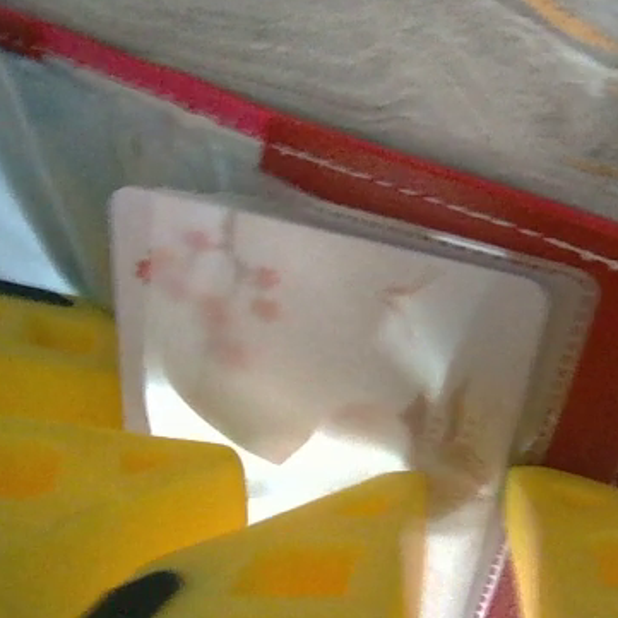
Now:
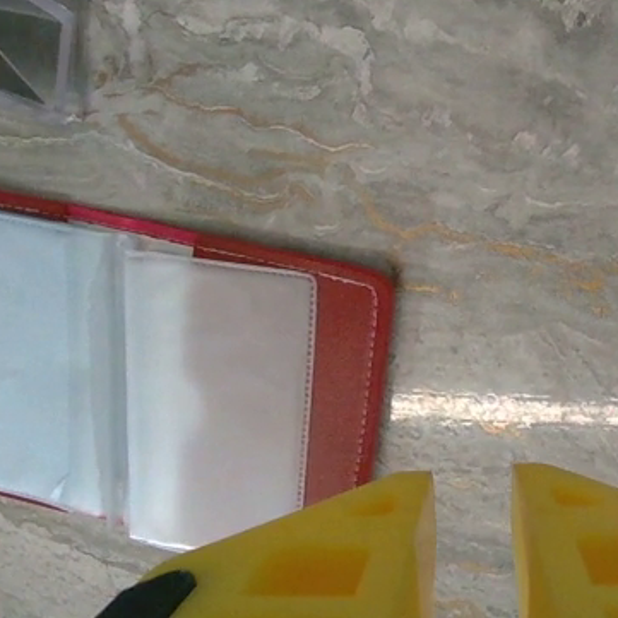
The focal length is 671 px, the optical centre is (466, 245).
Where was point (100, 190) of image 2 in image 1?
[374, 89]
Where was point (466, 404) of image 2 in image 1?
out of view
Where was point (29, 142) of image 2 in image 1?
out of view
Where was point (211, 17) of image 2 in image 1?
out of view
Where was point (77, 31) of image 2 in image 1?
out of view
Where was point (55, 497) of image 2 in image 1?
hidden
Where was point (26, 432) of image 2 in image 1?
hidden
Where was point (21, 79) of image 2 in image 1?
out of view
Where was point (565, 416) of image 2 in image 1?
out of view
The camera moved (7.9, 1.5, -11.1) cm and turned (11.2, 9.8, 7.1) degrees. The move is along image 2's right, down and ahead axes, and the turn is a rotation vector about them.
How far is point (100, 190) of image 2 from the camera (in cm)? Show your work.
In image 1: (374, 89)
Lens distortion: small
Corrected for the turn = (374, 89) rotated by (-11.2, -9.8, -7.1) degrees = (246, 239)
Shift in x = 246 - 100 = 146 px
Pixels from centre = 246 - 466 = -220 px
Depth = (focal length × move right - pixels from centre × move ahead) / shift = (671 × 7.9 - (-220) × (-11.1)) / 146 = (5300.9 - 2442) / 146 = 2858.9 / 146 = 19.6 cm
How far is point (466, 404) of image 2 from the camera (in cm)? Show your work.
In image 1: out of view, so can't triangulate
Depth ≈ 18.4 cm
